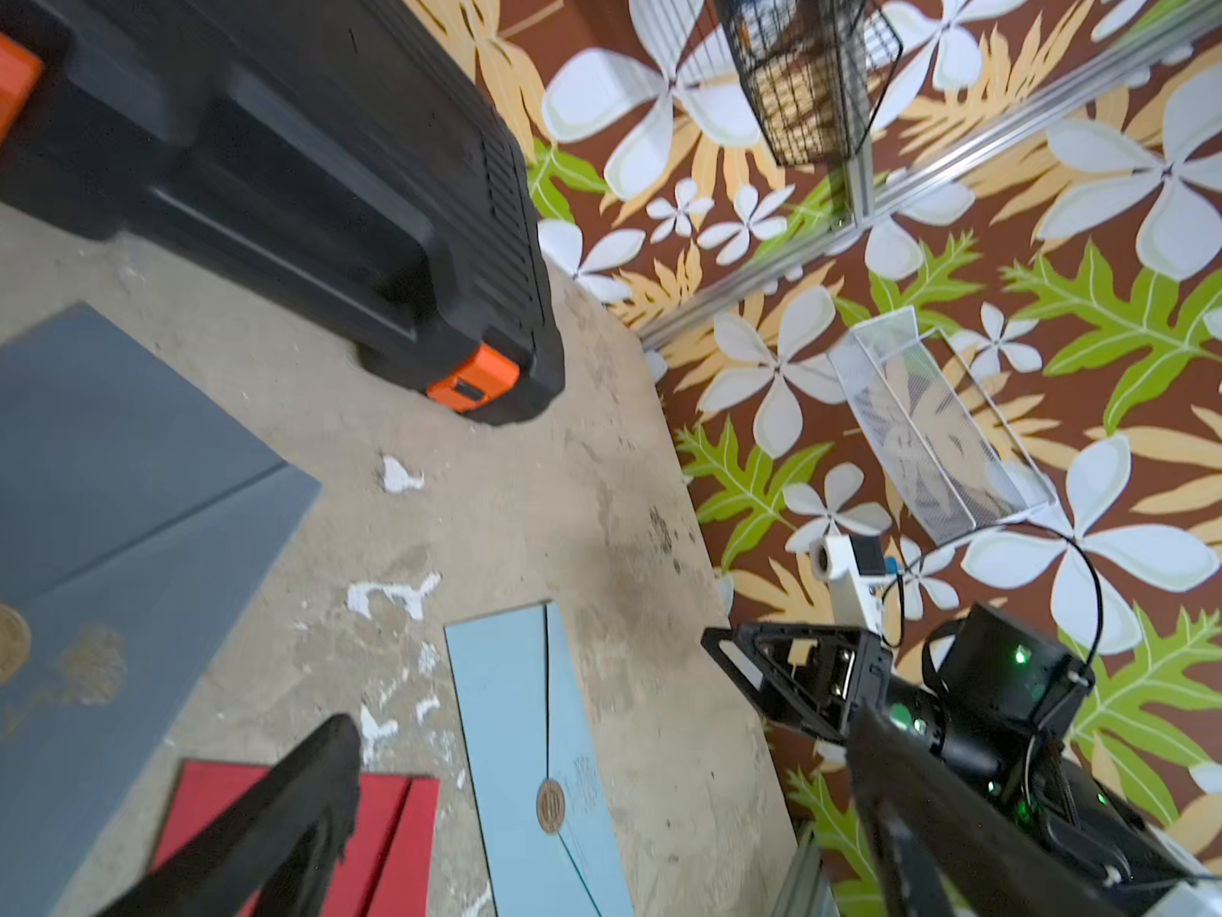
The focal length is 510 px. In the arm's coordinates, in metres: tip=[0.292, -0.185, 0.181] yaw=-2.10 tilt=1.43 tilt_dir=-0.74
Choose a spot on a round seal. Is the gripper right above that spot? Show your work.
Round seal: pixel (552, 797)
Where the gripper would land: (150, 871)
Gap right in the picture ≈ 0.193 m
Gap up in the picture ≈ 0.066 m
Picture right, in the arm's axes = (cos(yaw), sin(yaw)) = (cos(-2.10), sin(-2.10)) = (-0.505, -0.863)
Picture up, in the arm's axes = (-sin(yaw), cos(yaw)) = (0.863, -0.505)
Move = gap right · picture right + gap up · picture up = 0.193 · (-0.505, -0.863) + 0.066 · (0.863, -0.505) = (-0.041, -0.200) m
Goal = tip + move = (0.292, -0.185) + (-0.041, -0.200) = (0.251, -0.385) m
Length of the move = √((-0.041)² + (-0.200)²) = 0.204 m
Lined up (within 0.02 m)? 0.204 ≥ 0.02, so no
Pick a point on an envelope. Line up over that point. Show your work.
Envelope: pixel (552, 854)
Where the gripper would land: (150, 871)
Gap right in the picture ≈ 0.197 m
Gap up in the picture ≈ 0.039 m
Picture right, in the arm's axes = (cos(yaw), sin(yaw)) = (cos(-2.10), sin(-2.10)) = (-0.505, -0.863)
Picture up, in the arm's axes = (-sin(yaw), cos(yaw)) = (0.863, -0.505)
Move = gap right · picture right + gap up · picture up = 0.197 · (-0.505, -0.863) + 0.039 · (0.863, -0.505) = (-0.066, -0.190) m
Goal = tip + move = (0.292, -0.185) + (-0.066, -0.190) = (0.226, -0.375) m
Length of the move = √((-0.066)² + (-0.190)²) = 0.201 m
Lined up to begin with (within 0.02 m)? 0.201 ≥ 0.02, so no
